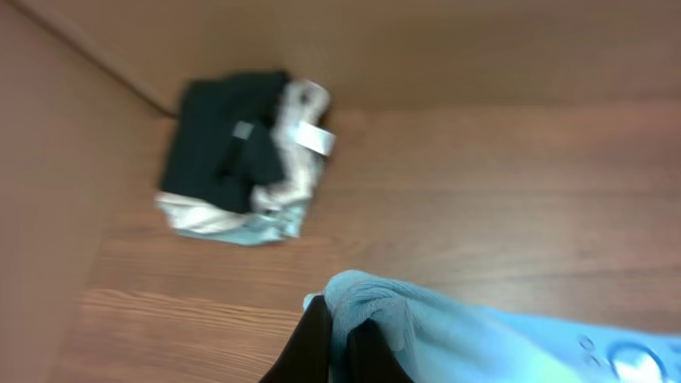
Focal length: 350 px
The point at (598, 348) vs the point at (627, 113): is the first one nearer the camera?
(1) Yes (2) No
1

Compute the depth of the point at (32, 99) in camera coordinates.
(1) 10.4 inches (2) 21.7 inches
2

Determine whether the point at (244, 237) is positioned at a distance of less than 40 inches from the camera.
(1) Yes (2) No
1

